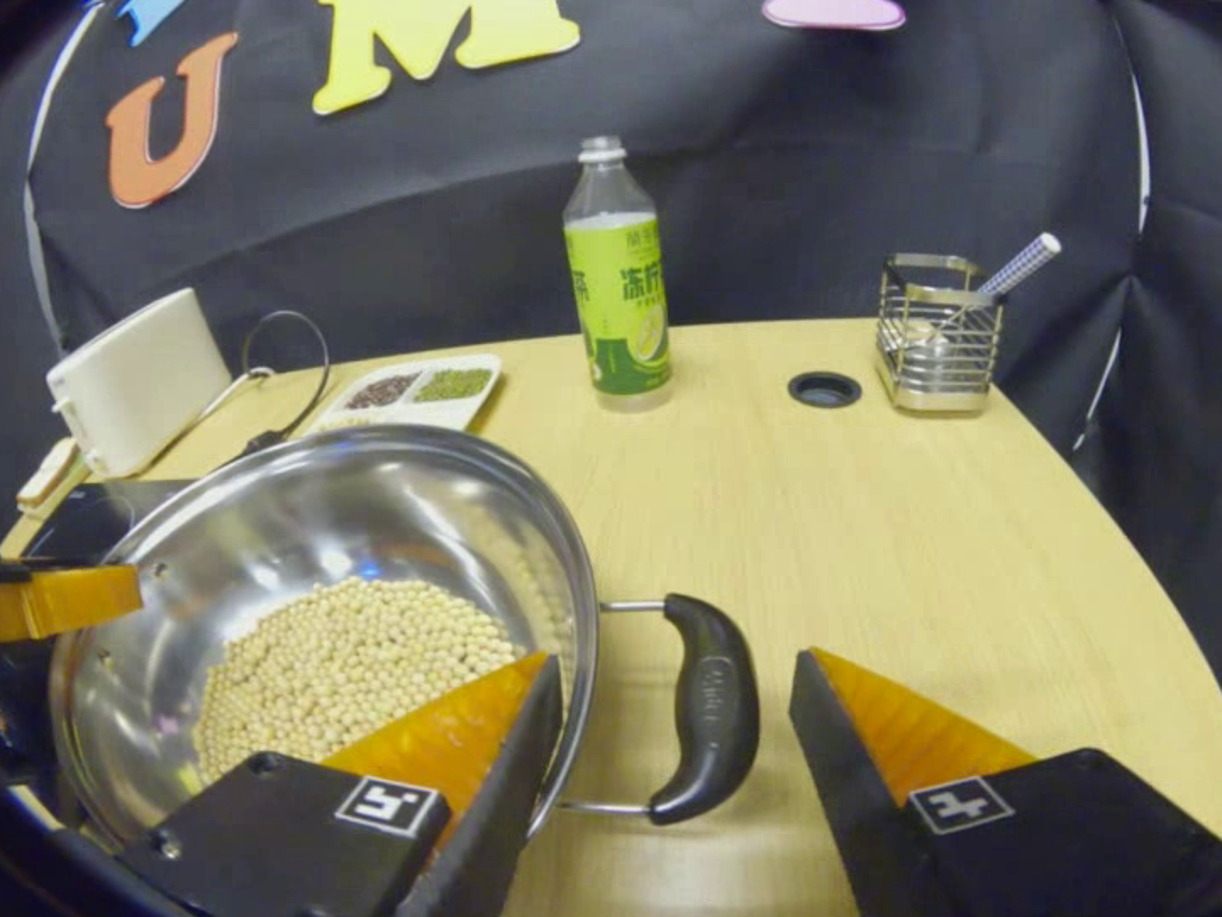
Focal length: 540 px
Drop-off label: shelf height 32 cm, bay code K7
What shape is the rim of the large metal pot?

Round

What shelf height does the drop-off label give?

The label gives a shelf height of 32 cm.

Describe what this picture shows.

A gripper is positioned around the handle of a metal pot holding pale round beans, on a wooden table with a bottle, a divided tray and a wire basket in front of a dark backdrop.

Tell me the width of the bottle at (619, 280) in the real world. Measure in centimetres. Format: JSON

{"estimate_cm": 6.1}

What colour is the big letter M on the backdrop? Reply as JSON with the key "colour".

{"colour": "yellow"}

